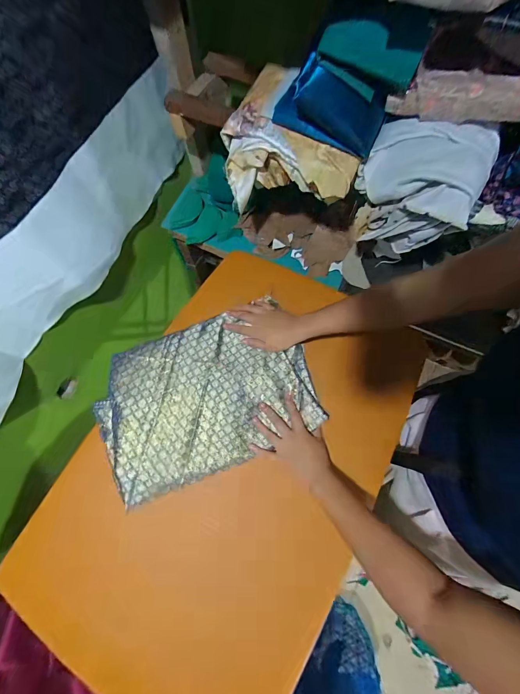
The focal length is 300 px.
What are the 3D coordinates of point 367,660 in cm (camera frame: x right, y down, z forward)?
(27.3, 79.3, 76.8)

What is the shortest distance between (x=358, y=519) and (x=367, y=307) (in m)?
0.294

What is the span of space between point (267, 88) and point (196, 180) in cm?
41.4

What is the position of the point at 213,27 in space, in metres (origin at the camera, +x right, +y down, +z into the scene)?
(-0.093, -0.643, 0.610)

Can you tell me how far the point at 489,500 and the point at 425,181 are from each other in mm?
435

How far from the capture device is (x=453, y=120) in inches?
16.89

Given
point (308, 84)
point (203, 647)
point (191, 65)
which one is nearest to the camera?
point (308, 84)

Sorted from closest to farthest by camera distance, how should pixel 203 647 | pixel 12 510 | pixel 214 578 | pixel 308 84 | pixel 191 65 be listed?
pixel 308 84, pixel 203 647, pixel 214 578, pixel 191 65, pixel 12 510

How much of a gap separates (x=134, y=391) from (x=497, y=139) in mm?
684

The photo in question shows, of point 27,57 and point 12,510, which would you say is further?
point 12,510

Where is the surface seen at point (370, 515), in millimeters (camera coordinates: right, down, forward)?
(147, 224, 404)

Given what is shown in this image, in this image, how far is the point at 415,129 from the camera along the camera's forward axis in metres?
0.451

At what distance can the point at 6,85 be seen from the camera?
442mm

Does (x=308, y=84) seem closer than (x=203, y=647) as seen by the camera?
Yes

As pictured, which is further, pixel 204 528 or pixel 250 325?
pixel 204 528

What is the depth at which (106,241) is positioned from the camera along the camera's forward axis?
29.71 inches

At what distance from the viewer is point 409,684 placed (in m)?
1.014

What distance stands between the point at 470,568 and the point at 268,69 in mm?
851

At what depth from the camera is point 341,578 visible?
0.625 meters

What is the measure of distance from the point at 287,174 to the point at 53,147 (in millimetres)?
411

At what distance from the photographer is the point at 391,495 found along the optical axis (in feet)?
1.901

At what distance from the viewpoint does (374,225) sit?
0.555m

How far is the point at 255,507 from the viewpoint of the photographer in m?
0.738
